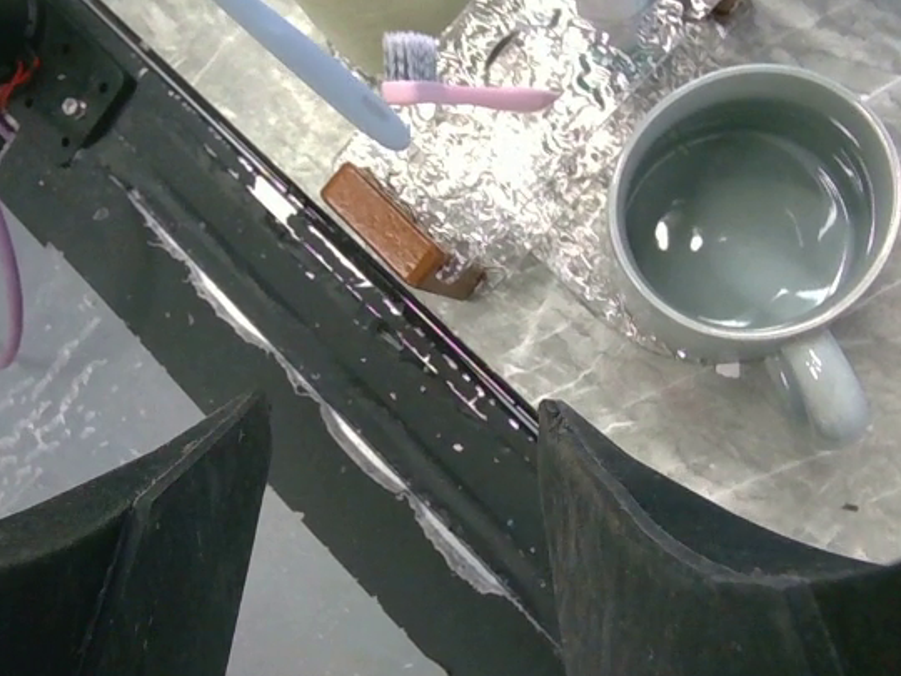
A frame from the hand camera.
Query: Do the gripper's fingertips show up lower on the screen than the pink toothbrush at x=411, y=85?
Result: yes
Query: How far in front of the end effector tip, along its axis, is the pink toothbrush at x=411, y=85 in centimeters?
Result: 7.4
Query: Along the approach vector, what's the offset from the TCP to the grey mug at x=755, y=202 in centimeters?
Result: 15.4
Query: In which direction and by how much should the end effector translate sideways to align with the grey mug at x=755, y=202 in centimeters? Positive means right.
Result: 14.4
